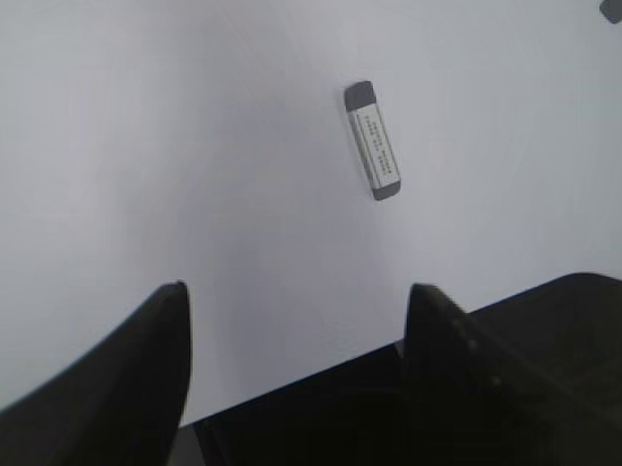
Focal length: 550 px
* **hand-frame displacement to the eraser located at <361, 102>:** 1.4 inches to the right / 0.3 inches up / 7.2 inches forward
